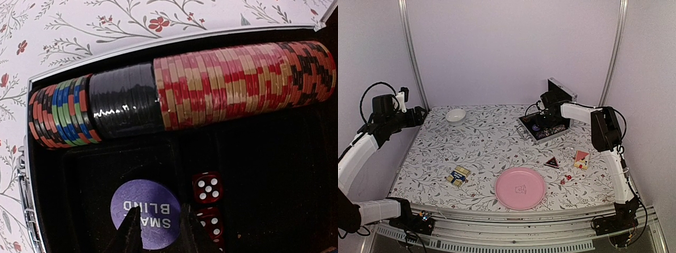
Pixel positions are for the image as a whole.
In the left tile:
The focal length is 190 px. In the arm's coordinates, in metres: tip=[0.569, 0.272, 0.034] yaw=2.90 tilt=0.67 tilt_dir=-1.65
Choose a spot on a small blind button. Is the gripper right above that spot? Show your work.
Small blind button: at (145, 200)
Going straight down, the gripper lands at: (161, 211)
Error right in the image: about -0.009 m
Error up in the image: about 0.007 m
Image right, in the arm's axes = (cos(yaw), sin(yaw)) = (cos(2.90), sin(2.90)) = (-0.971, 0.239)
Image up, in the arm's axes = (-sin(yaw), cos(yaw)) = (-0.239, -0.971)
Move = error right * image right + error up * image up = -0.009 * (-0.971, 0.239) + 0.007 * (-0.239, -0.971) = (0.007, -0.009) m
Target = tip + move = (0.569, 0.272) + (0.007, -0.009) = (0.576, 0.263) m
Length of the move = sqrt(0.007^2 + (-0.009)^2) = 0.011 m
Lined up (within 0.02 m)? 0.011 < 0.02, so yes
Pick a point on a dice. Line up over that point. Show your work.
Dice: at (207, 188)
Going straight down, the gripper lands at: (161, 211)
Error right in the image: about 0.026 m
Error up in the image: about 0.013 m
Image right, in the arm's axes = (cos(yaw), sin(yaw)) = (cos(2.90), sin(2.90)) = (-0.971, 0.239)
Image up, in the arm's axes = (-sin(yaw), cos(yaw)) = (-0.239, -0.971)
Move = error right * image right + error up * image up = 0.026 * (-0.971, 0.239) + 0.013 * (-0.239, -0.971) = (-0.028, -0.006) m
Target = tip + move = (0.569, 0.272) + (-0.028, -0.006) = (0.541, 0.266) m
Length of the move = sqrt((-0.028)^2 + (-0.006)^2) = 0.029 m
Lined up to begin with (within 0.02 m)? 0.029 >= 0.02, so no
